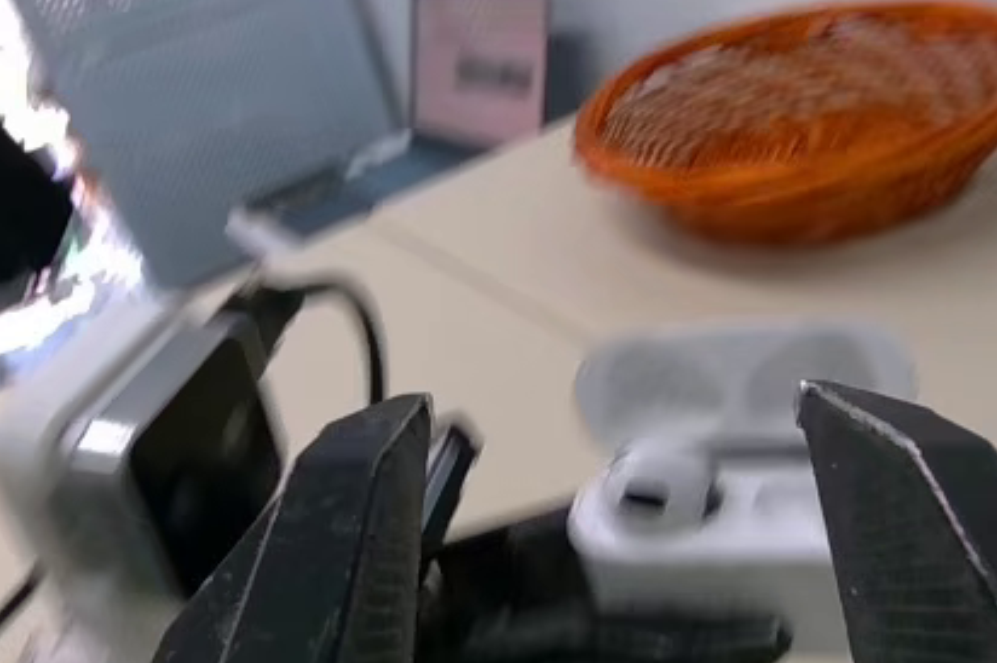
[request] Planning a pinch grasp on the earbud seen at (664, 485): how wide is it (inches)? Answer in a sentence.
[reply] The real width of the earbud seen at (664, 485) is roughly 0.7 in.
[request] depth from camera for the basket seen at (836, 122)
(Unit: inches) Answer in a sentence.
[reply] The basket seen at (836, 122) has a depth from the camera of 24.7 in.
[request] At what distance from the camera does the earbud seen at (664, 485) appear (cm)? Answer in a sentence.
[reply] The earbud seen at (664, 485) appears at a camera distance of 14.7 cm.
